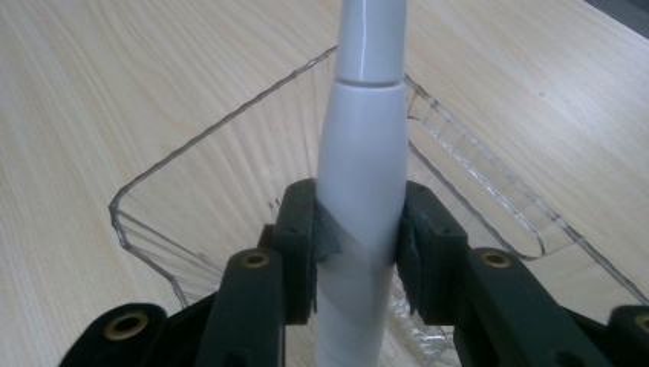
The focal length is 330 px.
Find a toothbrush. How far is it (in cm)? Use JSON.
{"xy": [363, 144], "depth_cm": 8.0}
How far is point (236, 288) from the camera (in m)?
0.061
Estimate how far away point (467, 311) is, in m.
0.070
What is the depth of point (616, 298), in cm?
18.2
